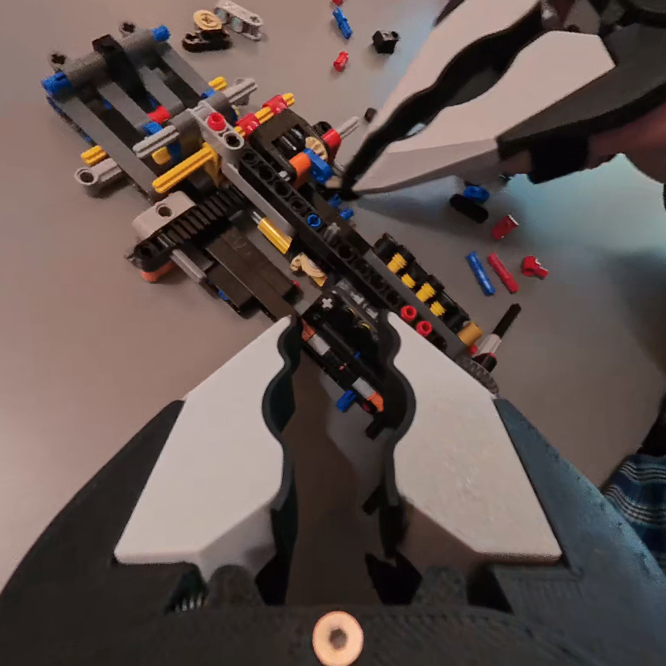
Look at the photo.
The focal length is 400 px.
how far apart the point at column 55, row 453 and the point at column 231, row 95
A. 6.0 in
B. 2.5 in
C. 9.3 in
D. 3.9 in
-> A.
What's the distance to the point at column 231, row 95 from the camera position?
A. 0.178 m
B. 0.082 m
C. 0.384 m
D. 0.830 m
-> A.
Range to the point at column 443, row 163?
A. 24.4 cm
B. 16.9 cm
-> B.
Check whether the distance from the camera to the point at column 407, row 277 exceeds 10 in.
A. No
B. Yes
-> A.
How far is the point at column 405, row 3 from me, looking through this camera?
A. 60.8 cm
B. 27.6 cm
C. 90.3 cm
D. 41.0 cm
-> B.
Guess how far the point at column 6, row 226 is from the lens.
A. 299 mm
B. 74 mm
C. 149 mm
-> C.
